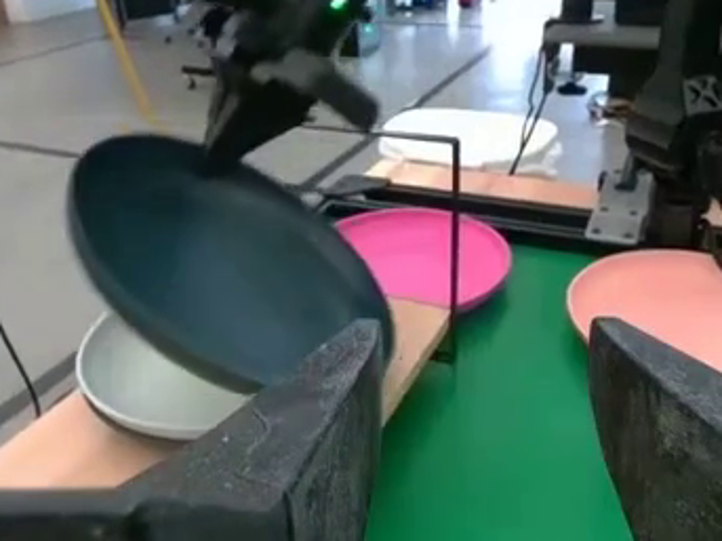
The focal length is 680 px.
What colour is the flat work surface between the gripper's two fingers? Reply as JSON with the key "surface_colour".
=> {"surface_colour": "green"}
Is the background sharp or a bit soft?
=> A bit soft
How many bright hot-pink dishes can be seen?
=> There is one bright hot-pink dish.
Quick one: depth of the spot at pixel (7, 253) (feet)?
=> 9
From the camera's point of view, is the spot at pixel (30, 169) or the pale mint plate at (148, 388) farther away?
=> spot at pixel (30, 169)
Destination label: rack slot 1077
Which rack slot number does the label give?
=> The label gives rack slot 1077.
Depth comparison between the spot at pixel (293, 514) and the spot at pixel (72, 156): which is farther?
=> spot at pixel (72, 156)
